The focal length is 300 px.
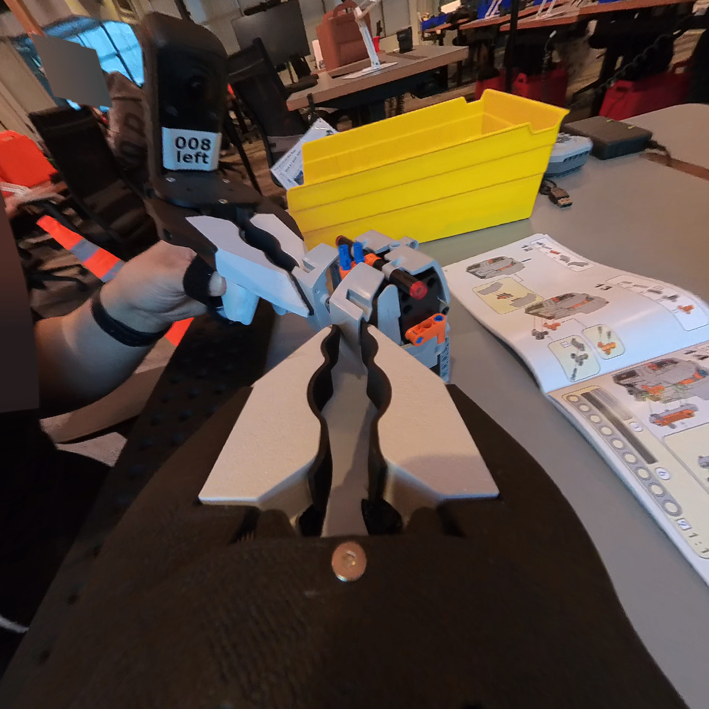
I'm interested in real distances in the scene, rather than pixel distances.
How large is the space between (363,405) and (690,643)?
0.185 metres

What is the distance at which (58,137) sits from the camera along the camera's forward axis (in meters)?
1.558

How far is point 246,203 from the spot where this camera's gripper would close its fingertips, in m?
0.140

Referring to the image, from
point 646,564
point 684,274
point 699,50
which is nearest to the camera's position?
point 646,564

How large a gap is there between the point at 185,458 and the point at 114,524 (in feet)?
0.573

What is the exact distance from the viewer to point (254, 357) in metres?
0.275

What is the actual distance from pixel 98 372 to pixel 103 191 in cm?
230.0

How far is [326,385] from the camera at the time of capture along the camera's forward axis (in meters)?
0.106

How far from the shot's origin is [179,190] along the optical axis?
0.666 feet

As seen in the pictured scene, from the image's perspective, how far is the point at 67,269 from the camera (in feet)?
8.471

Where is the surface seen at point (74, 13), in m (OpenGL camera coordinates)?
(-4.257, 5.176, -4.515)

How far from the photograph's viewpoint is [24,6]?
157.70 inches

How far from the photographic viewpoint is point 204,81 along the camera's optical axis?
0.181m

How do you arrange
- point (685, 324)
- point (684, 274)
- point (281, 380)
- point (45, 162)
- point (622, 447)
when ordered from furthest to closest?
point (45, 162), point (684, 274), point (685, 324), point (622, 447), point (281, 380)

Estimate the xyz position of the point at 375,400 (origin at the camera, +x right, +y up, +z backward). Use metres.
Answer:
(0.008, -0.017, -0.108)

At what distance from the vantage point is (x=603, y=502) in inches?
6.12

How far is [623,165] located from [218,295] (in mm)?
531

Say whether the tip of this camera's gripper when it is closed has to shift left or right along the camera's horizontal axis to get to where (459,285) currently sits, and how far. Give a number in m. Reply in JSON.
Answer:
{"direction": "right", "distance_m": 0.108}

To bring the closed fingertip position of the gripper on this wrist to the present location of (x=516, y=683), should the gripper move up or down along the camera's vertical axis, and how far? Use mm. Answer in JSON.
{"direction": "down", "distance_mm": 56}

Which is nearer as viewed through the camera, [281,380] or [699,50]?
[281,380]

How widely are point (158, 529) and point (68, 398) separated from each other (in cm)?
35.6

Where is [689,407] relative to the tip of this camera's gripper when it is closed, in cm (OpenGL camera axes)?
(19.3, -4.4, -1.7)

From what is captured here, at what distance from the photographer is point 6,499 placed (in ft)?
0.669

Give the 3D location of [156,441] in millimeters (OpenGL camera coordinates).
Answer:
(-149, -65, -224)

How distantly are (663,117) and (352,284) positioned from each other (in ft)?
2.263

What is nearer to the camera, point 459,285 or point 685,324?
point 685,324

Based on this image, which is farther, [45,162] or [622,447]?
[45,162]
